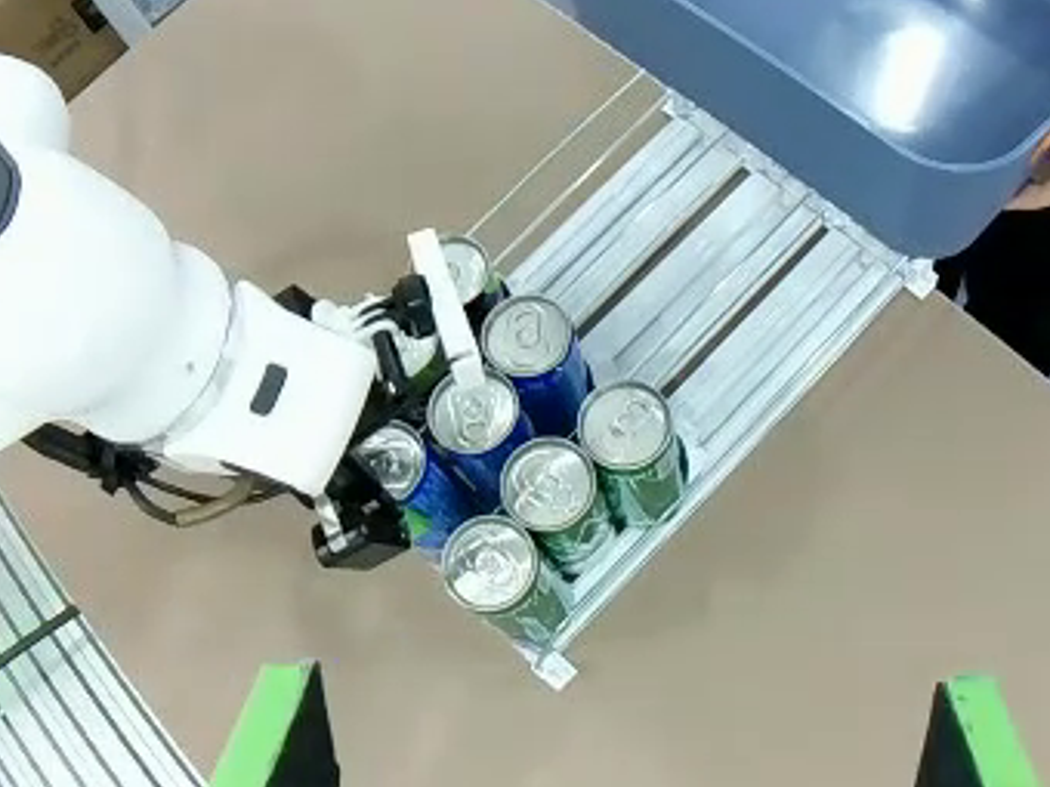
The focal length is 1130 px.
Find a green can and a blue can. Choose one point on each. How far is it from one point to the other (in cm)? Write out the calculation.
Green can: pixel (628, 436), depth ≈ 60.1 cm
Blue can: pixel (526, 337), depth ≈ 62.9 cm
Offset in the image plane ≈ 7.8 cm
Depth offset = 62.9 − 60.1 = 2.8 cm
Total distance = √(offset in the image plane² + depth offset²) = √(7.8² + 2.8²) = 8.3 cm
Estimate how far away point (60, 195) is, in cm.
34.5
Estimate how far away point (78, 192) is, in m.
0.356
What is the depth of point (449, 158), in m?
0.847
